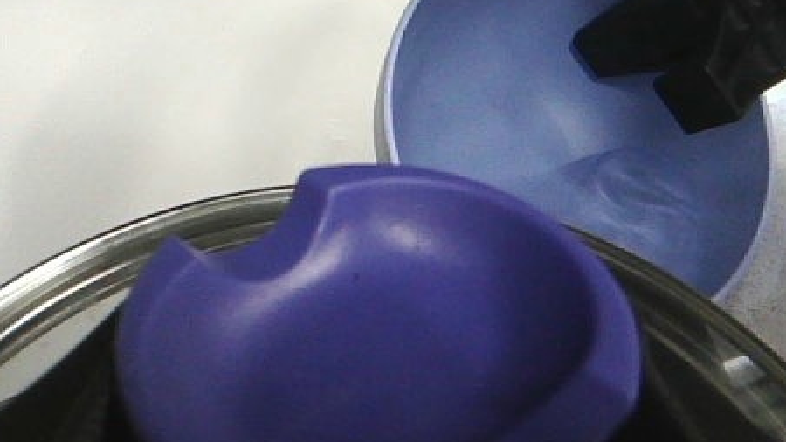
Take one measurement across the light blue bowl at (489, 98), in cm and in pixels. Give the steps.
Actual size ≈ 15.2 cm
Edge pixels: (408, 11), (769, 161)
Size in pixels = √((769 − 408)² + (161 − 11)²) = 391 px
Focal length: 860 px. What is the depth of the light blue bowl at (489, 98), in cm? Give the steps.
Depth = focal length × actual size / size in pixels = 860 × 15.2 / 391 = 33.4 cm
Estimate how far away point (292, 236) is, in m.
0.114
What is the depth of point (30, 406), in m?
0.087
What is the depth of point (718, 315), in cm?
17.6
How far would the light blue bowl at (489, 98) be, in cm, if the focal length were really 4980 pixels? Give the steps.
Depth = focal length × actual size / size in pixels = 4980 × 15.2 / 391 = 193.6 cm
